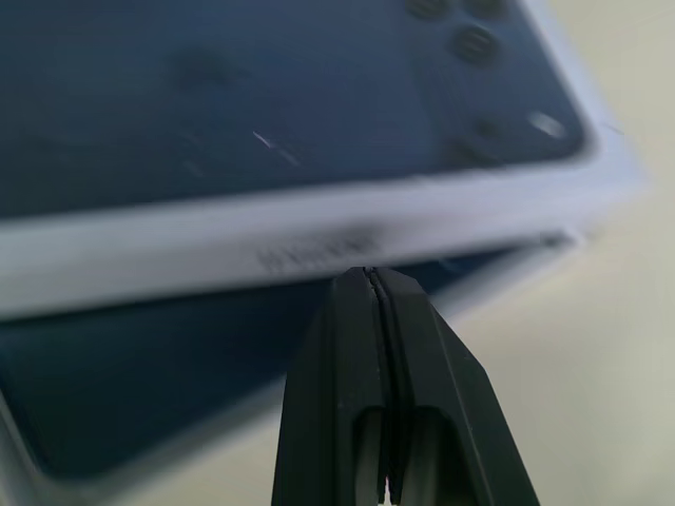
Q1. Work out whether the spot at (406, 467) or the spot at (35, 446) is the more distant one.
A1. That's the spot at (35, 446).

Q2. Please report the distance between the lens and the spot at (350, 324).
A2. Around 3 inches.

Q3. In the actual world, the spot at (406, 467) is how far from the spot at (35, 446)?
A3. 4 inches or so.

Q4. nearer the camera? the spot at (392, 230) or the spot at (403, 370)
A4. The spot at (403, 370).

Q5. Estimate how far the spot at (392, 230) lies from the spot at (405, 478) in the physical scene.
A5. 2 inches

